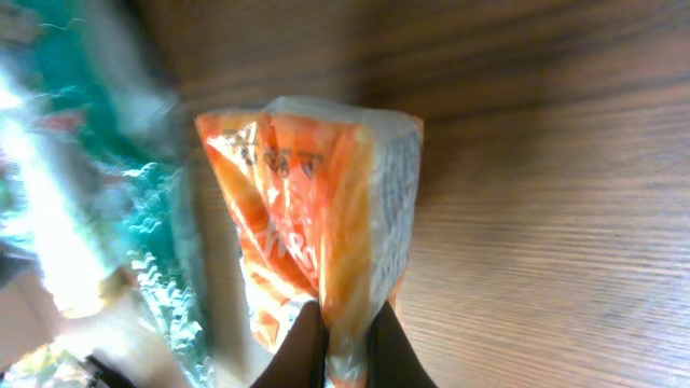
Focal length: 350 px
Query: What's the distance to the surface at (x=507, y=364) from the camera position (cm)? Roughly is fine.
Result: around 12 cm
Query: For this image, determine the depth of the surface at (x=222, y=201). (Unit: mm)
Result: around 180 mm
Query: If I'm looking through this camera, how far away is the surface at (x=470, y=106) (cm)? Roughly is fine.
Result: around 9 cm
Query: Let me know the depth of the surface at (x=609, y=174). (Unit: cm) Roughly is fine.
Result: around 8 cm
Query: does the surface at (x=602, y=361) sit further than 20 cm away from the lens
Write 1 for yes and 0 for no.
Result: 0
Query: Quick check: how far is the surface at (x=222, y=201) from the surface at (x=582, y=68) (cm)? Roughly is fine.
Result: around 16 cm
